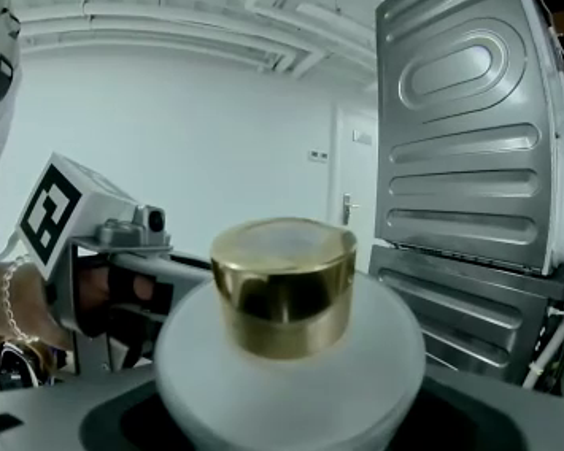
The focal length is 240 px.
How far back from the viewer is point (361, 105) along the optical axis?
2464mm

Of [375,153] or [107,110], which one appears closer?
[107,110]

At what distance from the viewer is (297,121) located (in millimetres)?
2153

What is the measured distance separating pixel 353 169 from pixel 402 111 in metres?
1.929

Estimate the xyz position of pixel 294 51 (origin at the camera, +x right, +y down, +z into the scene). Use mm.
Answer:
(87, -1426, 1750)

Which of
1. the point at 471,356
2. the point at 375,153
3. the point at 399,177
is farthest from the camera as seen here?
the point at 375,153

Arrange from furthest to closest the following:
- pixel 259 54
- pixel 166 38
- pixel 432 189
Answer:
pixel 259 54 > pixel 166 38 > pixel 432 189

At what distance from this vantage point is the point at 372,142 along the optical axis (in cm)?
255.6

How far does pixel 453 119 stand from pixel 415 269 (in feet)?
1.252

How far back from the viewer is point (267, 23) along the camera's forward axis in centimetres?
152.4

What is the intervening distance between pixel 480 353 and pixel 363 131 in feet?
8.297

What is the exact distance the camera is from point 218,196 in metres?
1.898

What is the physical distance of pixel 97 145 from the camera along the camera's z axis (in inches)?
58.38

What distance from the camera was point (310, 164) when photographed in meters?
2.242

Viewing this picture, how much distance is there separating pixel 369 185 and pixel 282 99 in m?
1.293

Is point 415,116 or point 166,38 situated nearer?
point 415,116

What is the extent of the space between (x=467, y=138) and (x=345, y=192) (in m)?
2.023

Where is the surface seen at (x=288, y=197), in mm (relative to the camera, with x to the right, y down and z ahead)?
(56, -252, 2164)

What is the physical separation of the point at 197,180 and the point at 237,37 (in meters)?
1.118

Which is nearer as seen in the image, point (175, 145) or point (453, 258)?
point (453, 258)

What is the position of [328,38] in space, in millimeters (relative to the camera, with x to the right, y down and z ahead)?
(351, -1528, 1684)

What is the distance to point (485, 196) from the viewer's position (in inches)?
16.04

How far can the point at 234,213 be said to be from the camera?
1.965 m
